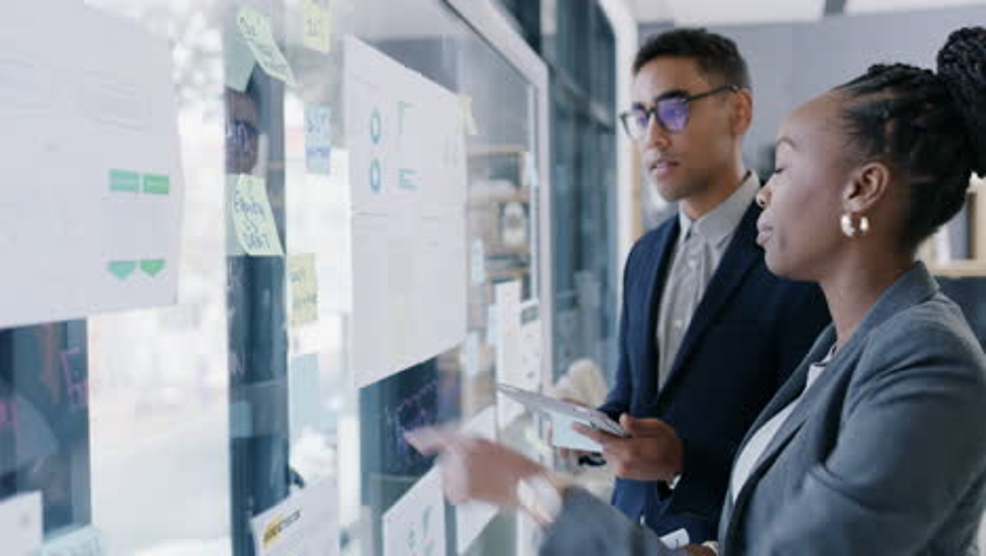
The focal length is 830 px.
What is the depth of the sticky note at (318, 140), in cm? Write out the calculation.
Opposite edges: (318, 105), (319, 174)
Real size ~ 10.2 cm
Apparent size = sqrt((319 - 318)**2 + (174 - 105)**2) = 69 px
Distance = focal length * real size / apparent size = 830 * 10.2 / 69 = 122.7 cm
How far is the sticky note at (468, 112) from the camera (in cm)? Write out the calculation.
Opposite edges: (464, 94), (473, 135)
Real size ~ 10.2 cm
Apparent size = sqrt((473 - 464)**2 + (135 - 94)**2) = 42 px
Distance = focal length * real size / apparent size = 830 * 10.2 / 42 = 201.6 cm
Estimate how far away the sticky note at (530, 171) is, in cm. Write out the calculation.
Opposite edges: (528, 151), (529, 187)
Real size ~ 12.0 cm
Apparent size = sqrt((529 - 528)**2 + (187 - 151)**2) = 36 px
Distance = focal length * real size / apparent size = 830 * 12.0 / 36 = 276.7 cm
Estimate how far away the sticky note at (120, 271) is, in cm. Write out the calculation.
Opposite edges: (107, 267), (136, 267)
Real size ~ 2.8 cm
Apparent size = 136 - 107 = 29 px
Distance = focal length * real size / apparent size = 830 * 2.8 / 29 = 80.1 cm
